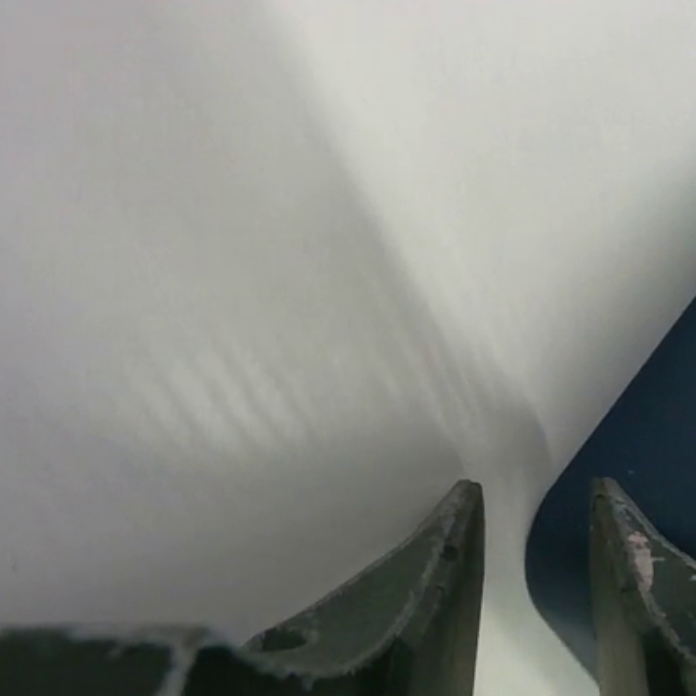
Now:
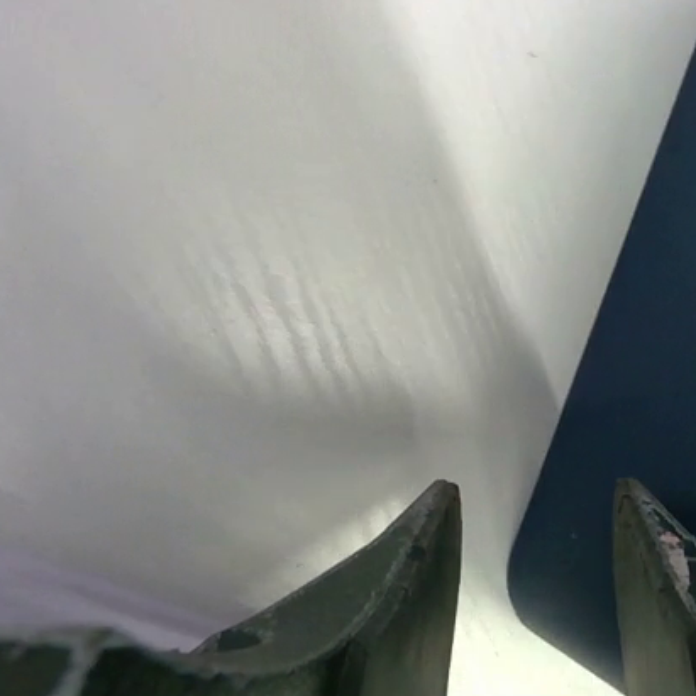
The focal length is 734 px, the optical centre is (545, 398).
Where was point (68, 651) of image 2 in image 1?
on the gripper
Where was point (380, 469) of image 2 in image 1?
[542, 627]
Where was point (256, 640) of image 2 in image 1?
on the gripper
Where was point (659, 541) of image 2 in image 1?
on the gripper
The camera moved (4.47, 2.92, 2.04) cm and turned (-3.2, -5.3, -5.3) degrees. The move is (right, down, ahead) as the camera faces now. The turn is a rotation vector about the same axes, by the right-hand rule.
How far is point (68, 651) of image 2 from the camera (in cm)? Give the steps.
In image 1: it moves with the camera, so can't triangulate
Depth by eye ≈ 3.3 cm
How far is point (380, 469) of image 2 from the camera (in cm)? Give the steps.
In image 1: (542, 627)
Lens distortion: small
With the camera's turn undone = (542, 627) rotated by (3.2, 5.3, 5.3) degrees = (590, 585)
Shift in x = 590 - 380 = 210 px
Pixels from centre = 590 - 545 = 45 px
Depth = (focal length * move right - pixels from centre * move ahead) / shift = (734 * 4.47 - 45 * 2.04) / 210 = (3280.98 - 91.8) / 210 = 3189.18 / 210 = 15.2 cm
